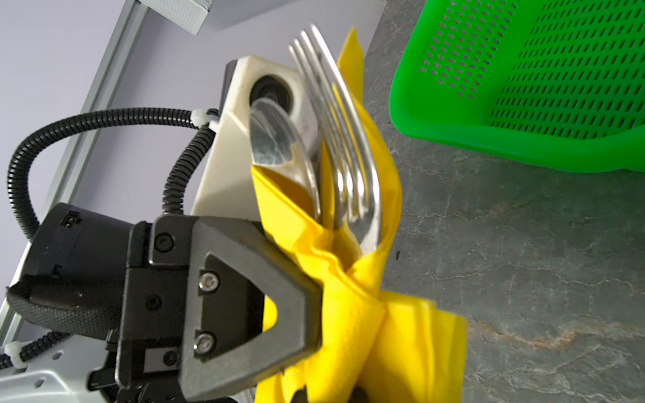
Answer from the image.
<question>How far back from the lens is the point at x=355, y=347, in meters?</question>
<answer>Approx. 0.080 m.</answer>
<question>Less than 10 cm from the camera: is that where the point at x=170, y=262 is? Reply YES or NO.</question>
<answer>NO.</answer>
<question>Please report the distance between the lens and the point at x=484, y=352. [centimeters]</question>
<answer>Approx. 28.1 cm.</answer>
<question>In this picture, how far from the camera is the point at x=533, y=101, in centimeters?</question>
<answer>Approx. 32.0 cm.</answer>
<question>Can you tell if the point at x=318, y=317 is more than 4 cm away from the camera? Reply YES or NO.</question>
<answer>YES.</answer>
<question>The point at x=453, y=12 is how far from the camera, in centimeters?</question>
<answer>Approx. 34.7 cm.</answer>
